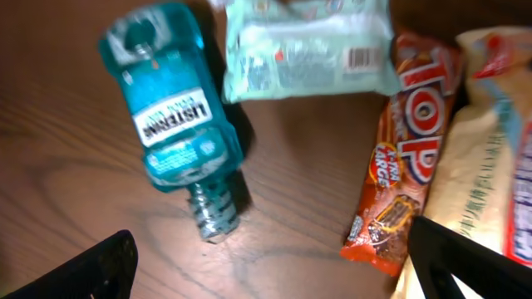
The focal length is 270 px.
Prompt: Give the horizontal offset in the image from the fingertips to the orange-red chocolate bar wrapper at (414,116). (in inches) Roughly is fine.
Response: right: 4

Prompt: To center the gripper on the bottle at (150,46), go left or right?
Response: left

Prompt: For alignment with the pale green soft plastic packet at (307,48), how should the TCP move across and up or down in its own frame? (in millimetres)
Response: right: 29 / up: 57

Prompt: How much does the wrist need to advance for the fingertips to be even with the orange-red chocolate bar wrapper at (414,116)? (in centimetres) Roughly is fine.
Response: 11

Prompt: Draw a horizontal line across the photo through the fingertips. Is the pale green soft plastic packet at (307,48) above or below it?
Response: Above

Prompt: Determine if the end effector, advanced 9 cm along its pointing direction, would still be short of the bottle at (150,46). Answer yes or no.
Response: Yes

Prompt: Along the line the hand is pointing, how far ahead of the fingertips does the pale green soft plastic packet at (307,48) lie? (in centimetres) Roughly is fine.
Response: 12

